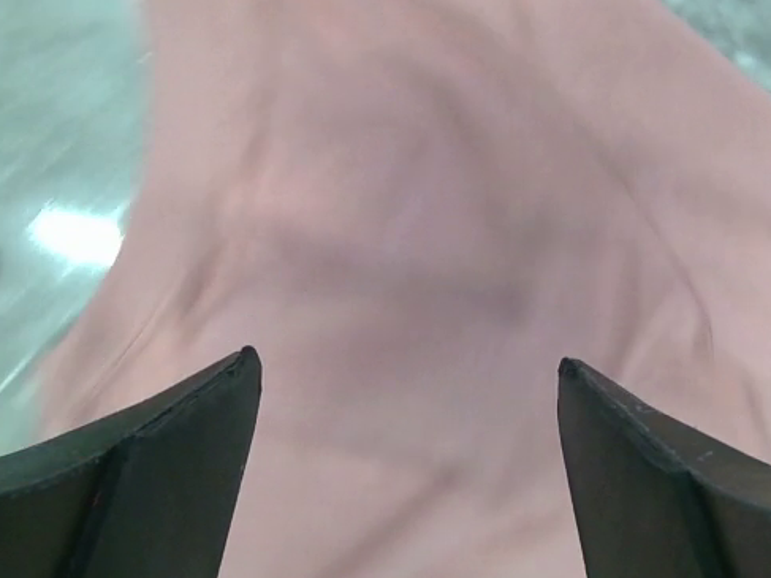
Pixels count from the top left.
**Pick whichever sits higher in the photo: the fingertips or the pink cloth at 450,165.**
The pink cloth at 450,165 is higher in the photo.

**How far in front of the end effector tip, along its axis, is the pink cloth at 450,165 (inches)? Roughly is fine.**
In the gripper's forward direction, the gap from the tips to the pink cloth at 450,165 measures 4 inches.

